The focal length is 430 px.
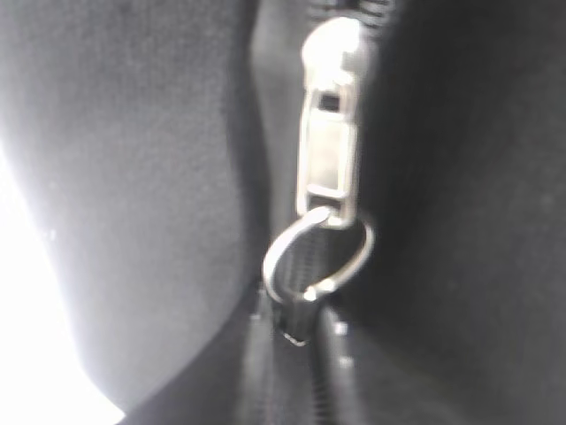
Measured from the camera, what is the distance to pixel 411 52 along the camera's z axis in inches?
3.71

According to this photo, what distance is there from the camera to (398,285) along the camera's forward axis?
4.37 inches

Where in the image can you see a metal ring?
(314, 262)

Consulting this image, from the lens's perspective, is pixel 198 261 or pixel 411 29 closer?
pixel 411 29

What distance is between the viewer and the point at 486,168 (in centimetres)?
9.8

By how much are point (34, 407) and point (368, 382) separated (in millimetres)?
135

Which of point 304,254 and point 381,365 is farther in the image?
point 304,254

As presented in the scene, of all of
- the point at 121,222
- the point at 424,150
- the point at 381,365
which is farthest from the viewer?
the point at 121,222

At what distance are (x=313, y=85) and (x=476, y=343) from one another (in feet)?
0.249

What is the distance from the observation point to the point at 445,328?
0.112m

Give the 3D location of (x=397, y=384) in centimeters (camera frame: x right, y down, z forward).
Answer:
(1.9, 3.1, 7.2)

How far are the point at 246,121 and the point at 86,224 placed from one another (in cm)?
5.6

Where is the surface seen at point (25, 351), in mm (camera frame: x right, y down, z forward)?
(-98, 58, 167)

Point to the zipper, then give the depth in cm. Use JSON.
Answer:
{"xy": [329, 151], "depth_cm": 10.0}

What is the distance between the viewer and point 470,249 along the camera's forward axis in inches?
4.10

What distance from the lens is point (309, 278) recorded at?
0.110 metres

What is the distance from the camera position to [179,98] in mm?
106

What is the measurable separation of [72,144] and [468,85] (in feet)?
0.316

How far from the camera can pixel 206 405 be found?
66mm
